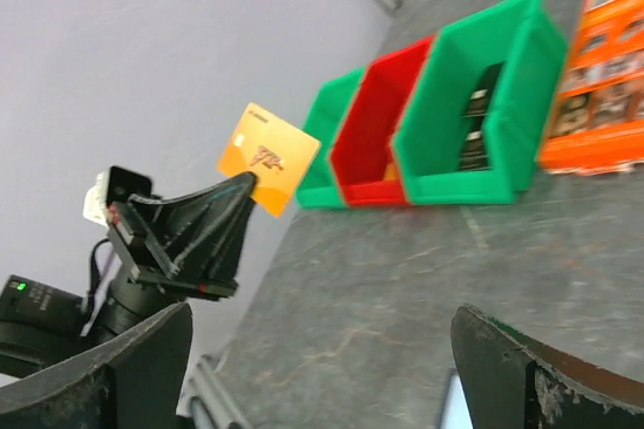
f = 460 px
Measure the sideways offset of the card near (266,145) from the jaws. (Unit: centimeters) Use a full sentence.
Measured left/right from the fingertips, the card near (266,145) sits 3.5 cm left.
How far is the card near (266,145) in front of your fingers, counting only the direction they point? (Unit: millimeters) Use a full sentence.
Depth-wise, along the approach, the card near (266,145) lies in front of the fingers by 173 mm.
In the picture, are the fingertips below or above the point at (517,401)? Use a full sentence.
The fingertips appear above the point at (517,401) in the picture.
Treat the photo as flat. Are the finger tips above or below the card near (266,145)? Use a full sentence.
In the photo, the finger tips are below the card near (266,145).
